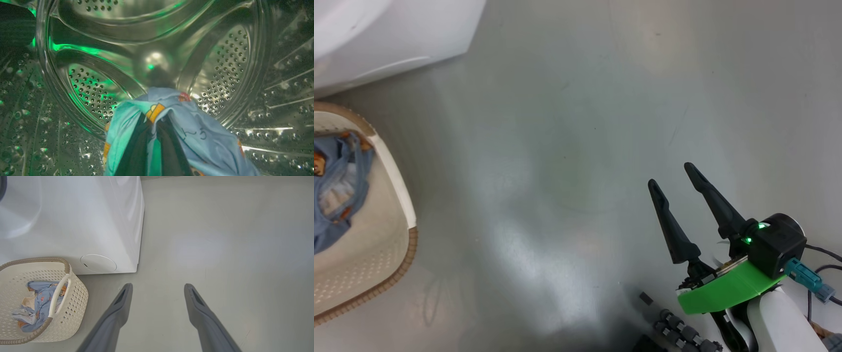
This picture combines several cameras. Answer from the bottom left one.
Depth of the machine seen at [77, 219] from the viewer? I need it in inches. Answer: 10.0 in
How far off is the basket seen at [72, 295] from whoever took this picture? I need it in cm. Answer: 32.3 cm
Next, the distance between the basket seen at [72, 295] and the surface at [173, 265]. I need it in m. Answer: 0.312 m
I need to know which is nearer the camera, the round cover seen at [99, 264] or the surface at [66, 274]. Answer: the surface at [66, 274]
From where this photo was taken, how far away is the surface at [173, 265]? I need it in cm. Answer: 45.6 cm
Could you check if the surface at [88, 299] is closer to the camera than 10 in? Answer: nope
